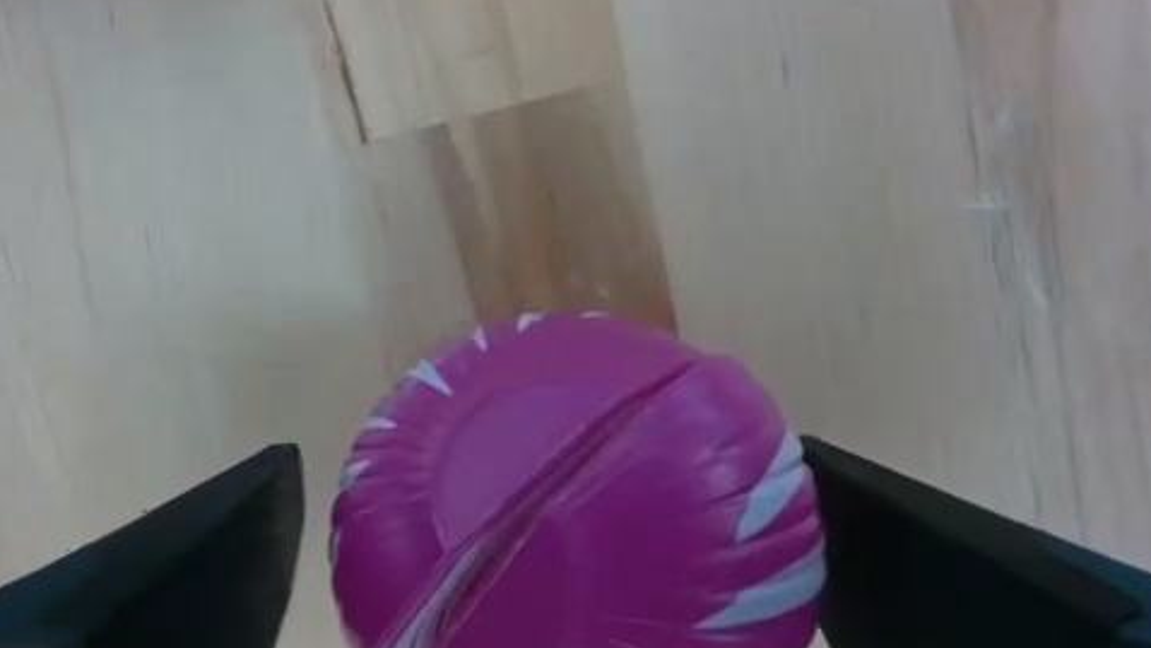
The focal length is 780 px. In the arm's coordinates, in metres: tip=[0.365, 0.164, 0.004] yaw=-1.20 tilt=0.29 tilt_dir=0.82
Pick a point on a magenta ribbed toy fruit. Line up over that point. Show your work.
Magenta ribbed toy fruit: at (581, 535)
Where the gripper would land: (534, 474)
Gap right in the image ≈ 0.005 m
Gap up in the image ≈ 0.005 m, after correcting for the viewing angle (in raw pixels, the point is below the landing spot)
Image right, in the arm's axes = (cos(yaw), sin(yaw)) = (cos(-1.20), sin(-1.20)) = (0.362, -0.932)
Image up, in the arm's axes = (-sin(yaw), cos(yaw)) = (0.932, 0.362)
Move = gap right × image right + gap up × image up = 0.005 × (0.362, -0.932) + 0.005 × (0.932, 0.362) = (0.006, -0.003) m
Goal = tip + move = (0.365, 0.164) + (0.006, -0.003) = (0.371, 0.161) m
Distance to move = √(0.006² + (-0.003)²) = 0.007 m
Already lined up (within 0.02 m)? 0.007 < 0.02, so yes
